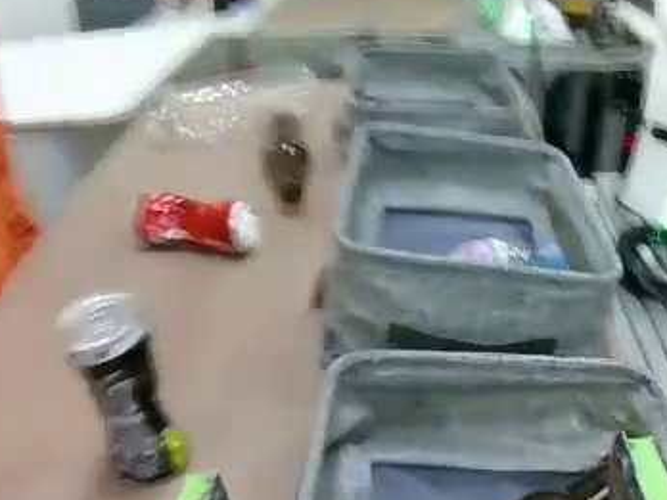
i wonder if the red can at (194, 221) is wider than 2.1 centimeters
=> yes
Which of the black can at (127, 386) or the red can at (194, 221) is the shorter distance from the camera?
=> the black can
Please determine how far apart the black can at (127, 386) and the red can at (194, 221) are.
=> 12.1 inches
